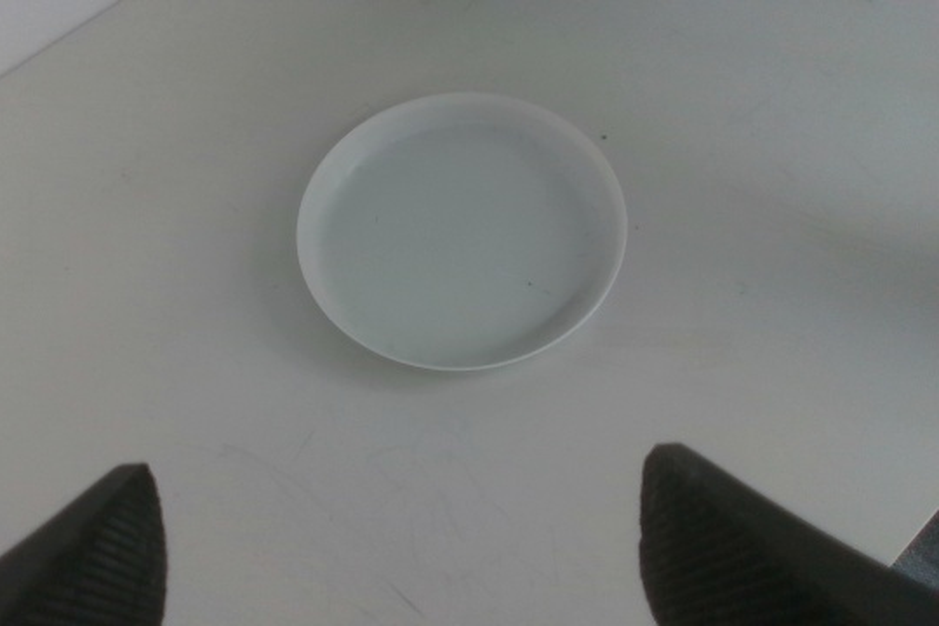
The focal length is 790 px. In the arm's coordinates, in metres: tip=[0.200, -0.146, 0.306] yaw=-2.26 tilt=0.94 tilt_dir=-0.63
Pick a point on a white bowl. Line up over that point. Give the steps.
White bowl: pixel (461, 218)
Where the gripper would land: below the picture
Gap right in the picture ≈ 0.021 m
Gap up in the picture ≈ 0.265 m
Picture right, in the arm's axes = (cos(yaw), sin(yaw)) = (cos(-2.26), sin(-2.26)) = (-0.636, -0.772)
Picture up, in the arm's axes = (-sin(yaw), cos(yaw)) = (0.772, -0.636)
Move = gap right × picture right + gap up × picture up = 0.021 × (-0.636, -0.772) + 0.265 × (0.772, -0.636) = (0.191, -0.185) m
Goal = tip + move = (0.200, -0.146) + (0.191, -0.185) = (0.391, -0.331) m
Distance to move = √(0.191² + (-0.185)²) = 0.266 m
Lined up already (within 0.02 m)? 0.266 ≥ 0.02, so no
